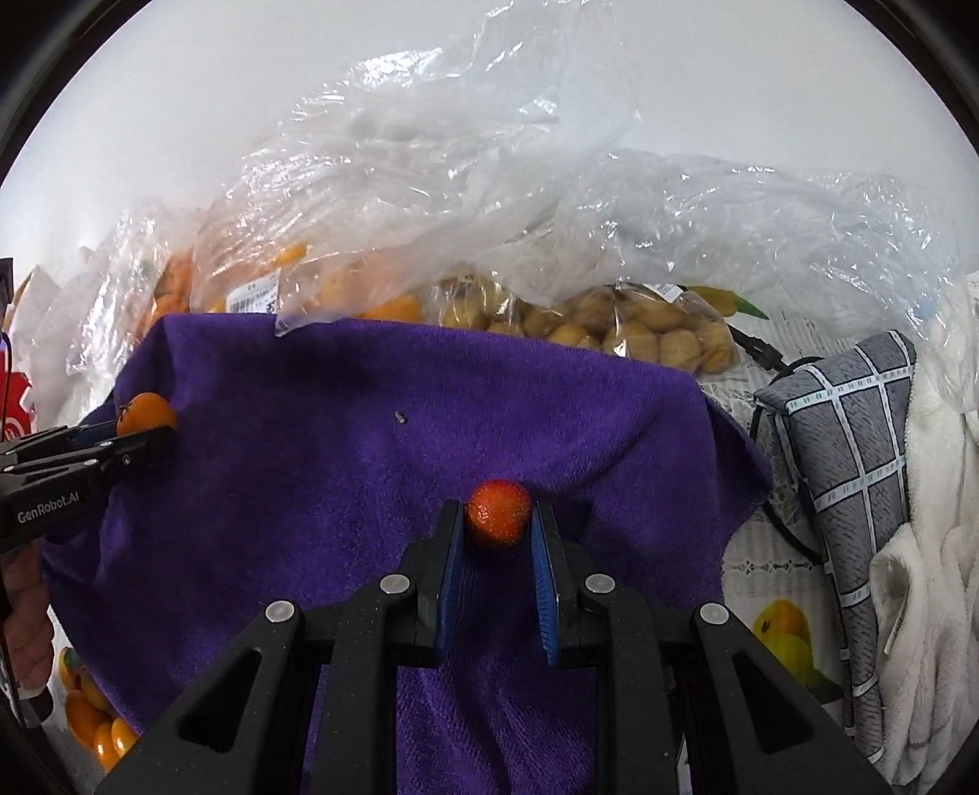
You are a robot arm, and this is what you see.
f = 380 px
Q1. Estimate the distance from the camera to the small red fruit at (x=497, y=512). Answer in cm. Roughly is fine. Return JSON.
A1. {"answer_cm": 11}

Q2. Give the depth of the purple towel at (x=297, y=490) relative to the camera. Answer in cm. Roughly is fine. Return JSON.
A2. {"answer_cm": 14}

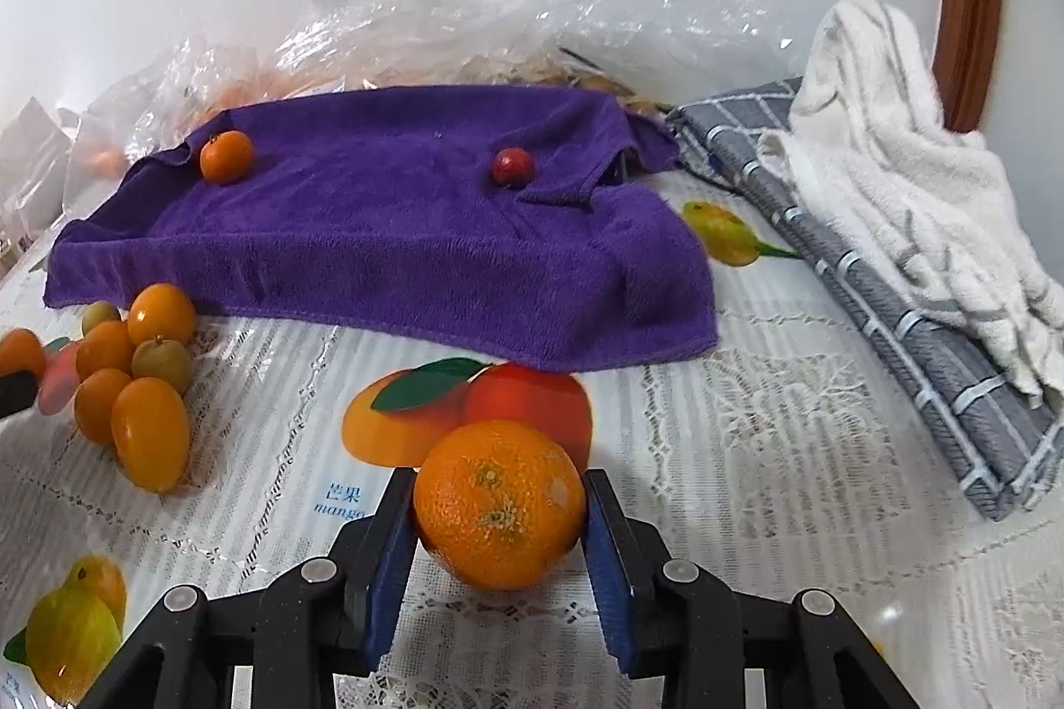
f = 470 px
Q3. Estimate the distance from the camera to the large orange at (x=496, y=491). Answer in cm. Roughly is fine. Return JSON.
A3. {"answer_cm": 10}

Q4. Give the depth of the purple towel at (x=368, y=214) relative to the camera. Answer in cm. Roughly is fine. Return JSON.
A4. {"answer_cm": 23}

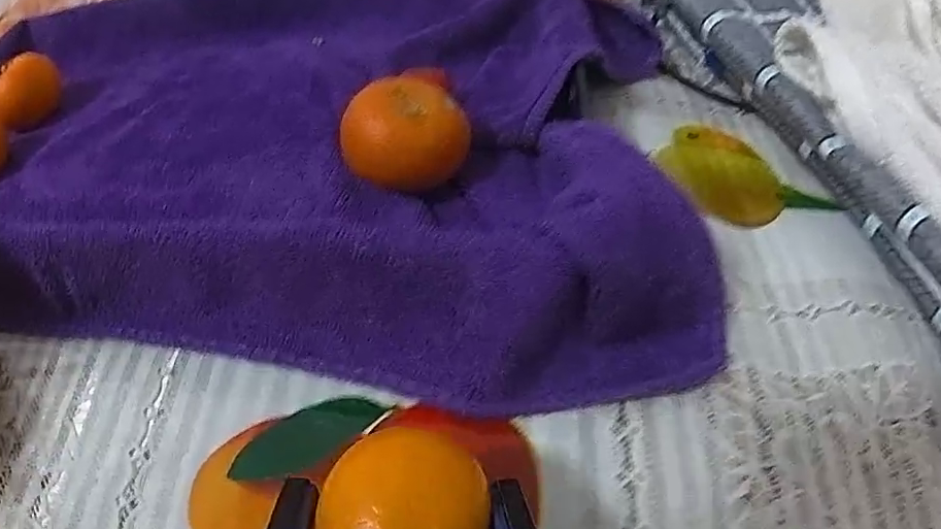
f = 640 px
Q5. Estimate the distance from the camera to the orange fruit at (x=402, y=134). Answer in cm. Roughly is fine. Return JSON.
A5. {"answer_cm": 18}

Q6. Give the depth of the towel at (x=185, y=203) relative to the camera. Answer in cm. Roughly is fine. Return JSON.
A6. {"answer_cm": 21}

